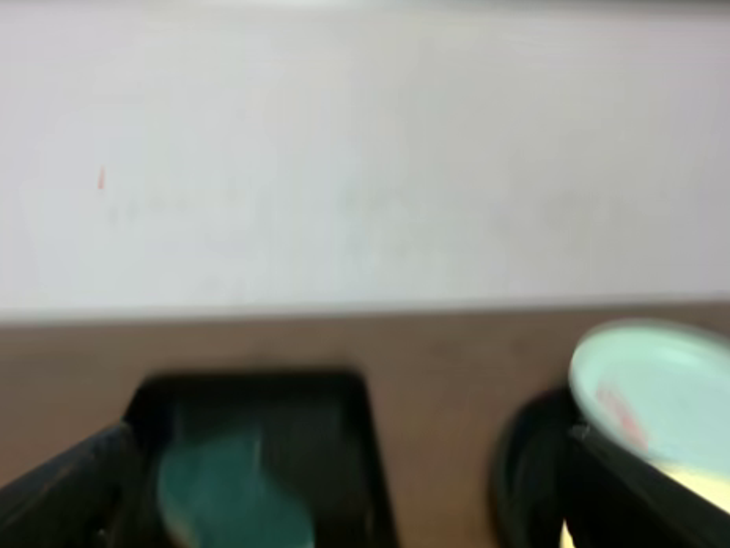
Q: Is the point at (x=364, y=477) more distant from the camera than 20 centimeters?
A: Yep
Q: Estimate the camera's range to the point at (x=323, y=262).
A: 62.1 centimeters
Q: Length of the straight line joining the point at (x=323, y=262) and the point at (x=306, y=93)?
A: 19.4 centimeters
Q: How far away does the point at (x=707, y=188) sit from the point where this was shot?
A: 66.0 centimeters
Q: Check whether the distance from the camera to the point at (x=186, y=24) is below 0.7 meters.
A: Yep
